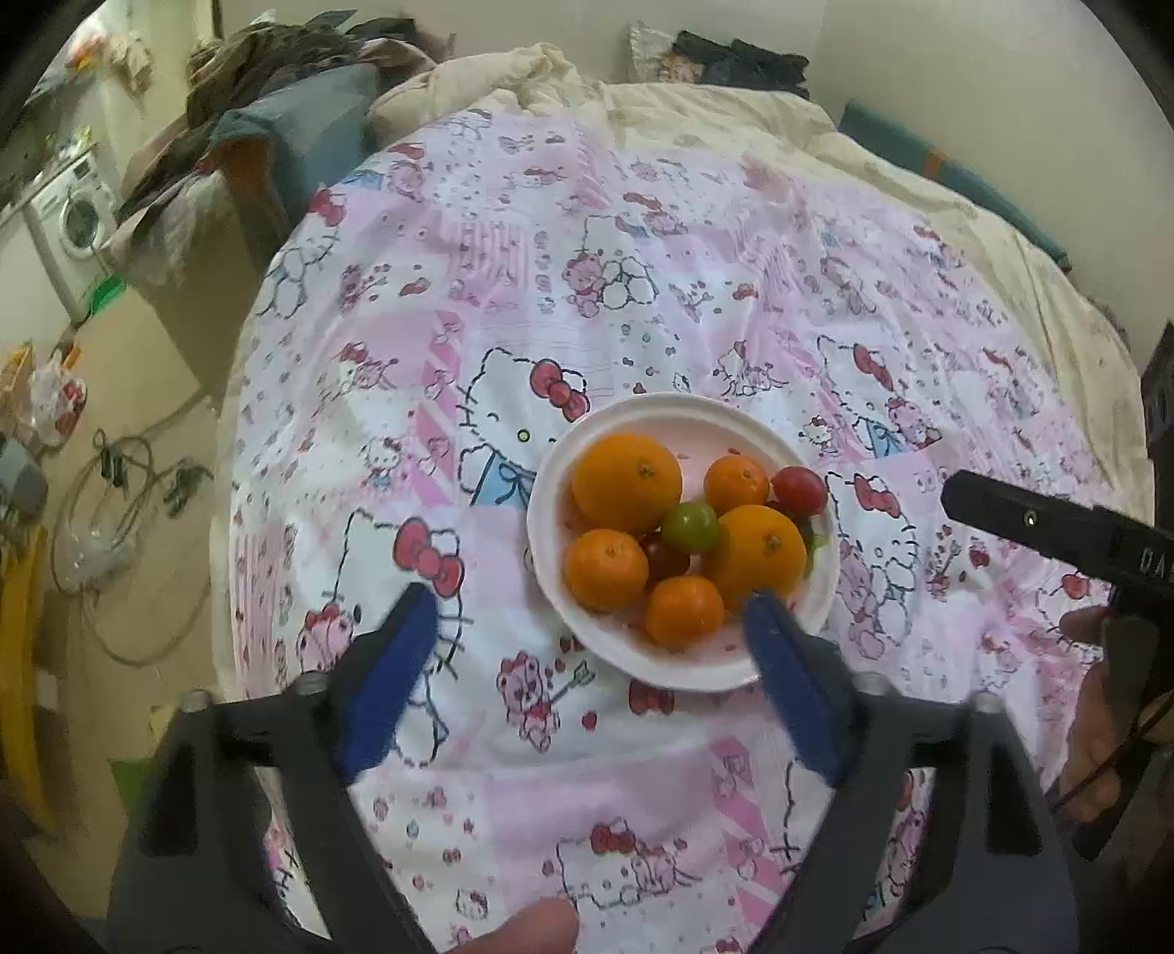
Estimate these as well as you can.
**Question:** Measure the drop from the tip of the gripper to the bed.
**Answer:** The tips are 112mm up.

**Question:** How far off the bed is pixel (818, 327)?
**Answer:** Its height is 17mm.

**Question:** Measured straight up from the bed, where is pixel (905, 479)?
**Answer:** It's 22mm up.

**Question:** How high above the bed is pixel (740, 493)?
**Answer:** It's 21mm up.

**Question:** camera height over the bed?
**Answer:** It's 240mm up.

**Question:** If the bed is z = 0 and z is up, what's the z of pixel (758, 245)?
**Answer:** Its height is 24mm.

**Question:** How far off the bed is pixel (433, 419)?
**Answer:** It's 0mm up.

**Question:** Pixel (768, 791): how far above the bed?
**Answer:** It's 0mm up.

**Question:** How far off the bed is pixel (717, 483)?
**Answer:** Its height is 15mm.

